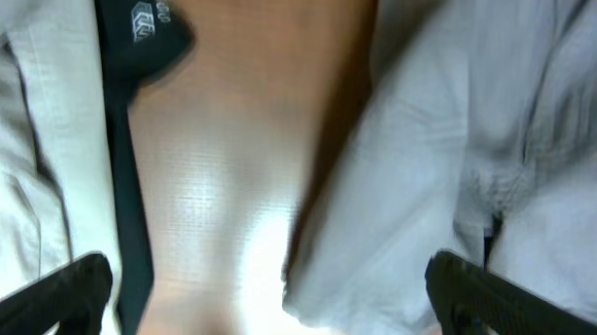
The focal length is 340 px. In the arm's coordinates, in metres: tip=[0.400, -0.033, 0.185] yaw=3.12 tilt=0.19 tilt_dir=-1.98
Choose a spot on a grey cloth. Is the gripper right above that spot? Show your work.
Grey cloth: at (449, 37)
Where the gripper would land: (253, 126)
Gap right in the picture ~ 0.139 m
Gap up in the picture ~ 0.073 m
Picture right, in the arm's axes = (cos(yaw), sin(yaw)) = (cos(3.12), sin(3.12)) = (-1.000, 0.022)
Picture up, in the arm's axes = (-sin(yaw), cos(yaw)) = (-0.022, -1.000)
Move = gap right * picture right + gap up * picture up = 0.139 * (-1.000, 0.022) + 0.073 * (-0.022, -1.000) = (-0.141, -0.070) m
New position = tip + move = (0.400, -0.033) + (-0.141, -0.070) = (0.259, -0.103) m
Length of the move = sqrt((-0.141)**2 + (-0.070)**2) = 0.157 m
Lined up (within 0.02 m)? 0.157 >= 0.02, so no
